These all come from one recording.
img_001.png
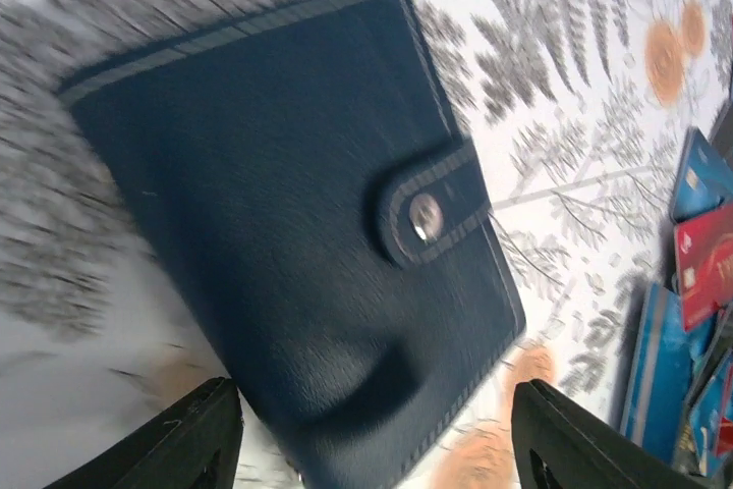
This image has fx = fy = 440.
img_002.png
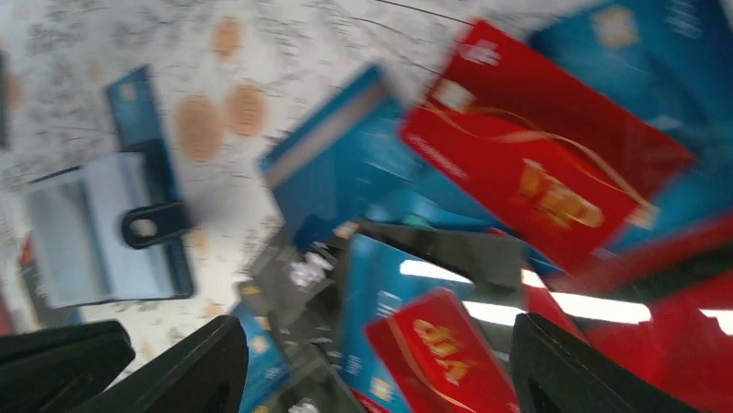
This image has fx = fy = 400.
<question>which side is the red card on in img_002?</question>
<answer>right</answer>
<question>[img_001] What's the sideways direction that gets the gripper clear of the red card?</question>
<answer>left</answer>
